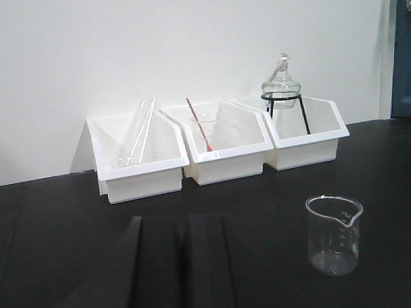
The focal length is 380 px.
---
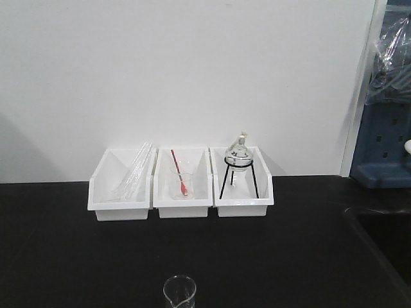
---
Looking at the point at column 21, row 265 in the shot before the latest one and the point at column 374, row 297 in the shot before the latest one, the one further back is the point at column 21, row 265 in the shot before the latest one.
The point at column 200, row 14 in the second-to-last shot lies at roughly 81.2 cm from the camera.
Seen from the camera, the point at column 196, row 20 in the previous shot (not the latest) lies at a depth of 81.2 cm.
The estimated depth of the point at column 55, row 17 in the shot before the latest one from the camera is 71.3 cm.
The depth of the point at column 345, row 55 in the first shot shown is 96.5 cm.
